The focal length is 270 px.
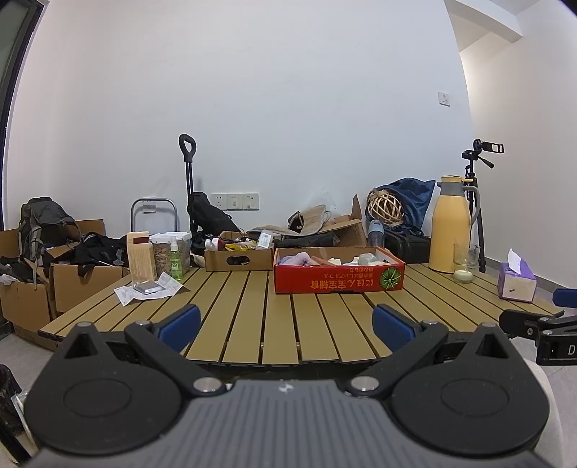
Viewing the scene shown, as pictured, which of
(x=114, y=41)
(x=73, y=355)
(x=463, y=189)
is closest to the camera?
(x=73, y=355)

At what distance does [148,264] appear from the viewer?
2.292 feet

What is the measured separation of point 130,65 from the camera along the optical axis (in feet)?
3.928

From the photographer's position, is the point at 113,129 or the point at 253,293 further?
the point at 113,129

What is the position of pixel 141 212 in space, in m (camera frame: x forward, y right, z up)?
(1.381, -0.835, 0.161)

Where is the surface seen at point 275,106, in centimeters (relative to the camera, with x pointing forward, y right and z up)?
(131.8, -6.0, 72.2)

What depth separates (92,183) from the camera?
4.317 feet

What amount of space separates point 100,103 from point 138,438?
1876mm

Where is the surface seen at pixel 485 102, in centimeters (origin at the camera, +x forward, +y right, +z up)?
(200.3, 212.0, 148.3)

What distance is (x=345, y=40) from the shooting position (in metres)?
1.254

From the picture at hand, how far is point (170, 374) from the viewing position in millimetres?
62

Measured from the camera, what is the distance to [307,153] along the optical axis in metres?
1.369

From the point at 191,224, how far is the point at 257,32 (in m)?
1.173

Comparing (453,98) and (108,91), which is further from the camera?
(453,98)

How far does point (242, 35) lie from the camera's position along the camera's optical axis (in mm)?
1223

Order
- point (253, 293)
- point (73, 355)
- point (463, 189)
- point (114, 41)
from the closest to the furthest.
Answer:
point (73, 355)
point (253, 293)
point (463, 189)
point (114, 41)

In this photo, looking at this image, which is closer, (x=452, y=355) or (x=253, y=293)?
(x=452, y=355)

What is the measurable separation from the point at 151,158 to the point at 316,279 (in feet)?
3.987

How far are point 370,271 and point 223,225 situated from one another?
2.475 ft

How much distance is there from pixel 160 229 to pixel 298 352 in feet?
4.131

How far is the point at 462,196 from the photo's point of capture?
0.719 meters

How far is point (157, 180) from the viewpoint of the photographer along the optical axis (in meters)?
1.350

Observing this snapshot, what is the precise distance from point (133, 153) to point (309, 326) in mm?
1409
